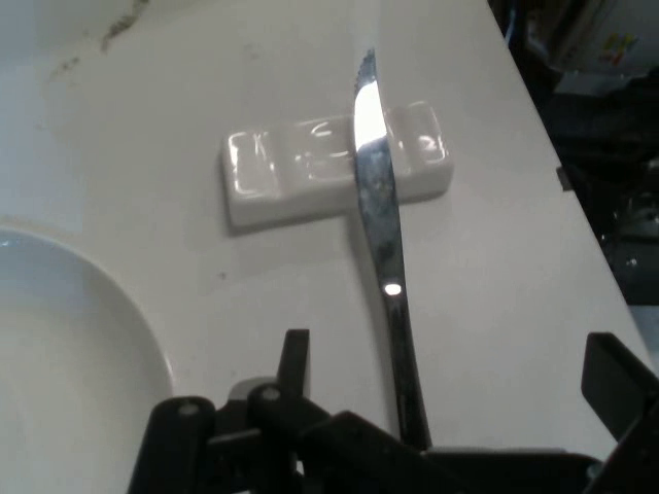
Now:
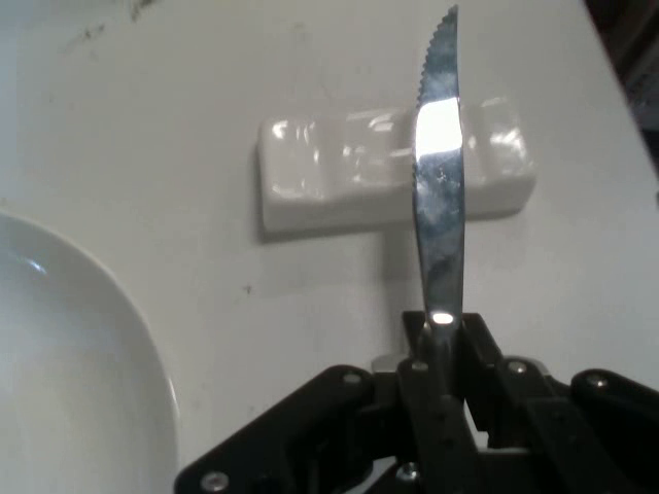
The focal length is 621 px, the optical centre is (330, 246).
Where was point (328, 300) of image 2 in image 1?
[291, 279]
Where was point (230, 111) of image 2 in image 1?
[195, 125]
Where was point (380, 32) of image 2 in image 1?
[319, 47]
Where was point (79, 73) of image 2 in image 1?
[61, 101]
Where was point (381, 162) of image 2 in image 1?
[323, 162]
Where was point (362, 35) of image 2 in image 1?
[304, 51]
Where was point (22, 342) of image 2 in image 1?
[39, 333]
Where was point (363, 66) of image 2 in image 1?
[307, 78]
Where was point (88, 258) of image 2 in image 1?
[89, 260]
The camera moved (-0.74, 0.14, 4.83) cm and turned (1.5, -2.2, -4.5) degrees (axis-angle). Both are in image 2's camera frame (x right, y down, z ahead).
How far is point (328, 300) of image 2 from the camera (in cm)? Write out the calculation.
In image 1: (291, 279)
Lens distortion: small
Without the rotation = (291, 279) rotated by (-1.5, 2.2, 4.5) degrees = (312, 293)
Disparity in x = 312 − 328 = -16 px
Pixels from centre = 312 − 330 = -18 px
Depth = (focal length × move right − pixels from centre × move ahead) ÷ disparity = (621 × (-0.74) − (-18) × 4.83) ÷ (-16) = (-459.54 − (-86.94)) ÷ (-16) = -372.6 ÷ (-16) = 23.3 cm
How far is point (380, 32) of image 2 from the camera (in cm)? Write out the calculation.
In image 1: (319, 47)
Lens distortion: small
Without the rotation = (319, 47) rotated by (-1.5, 2.2, 4.5) degrees = (358, 65)
Disparity in y = 65 − 32 = 33 px
Pixels from centre = 65 − 246 = -181 px
Depth = (focal length × move down − pixels from centre × move ahead) ÷ disparity = (621 × 0.14 − (-181) × 4.83) ÷ 33 = (86.94 − (-874.23)) ÷ 33 = 961.17 ÷ 33 = 29.1 cm
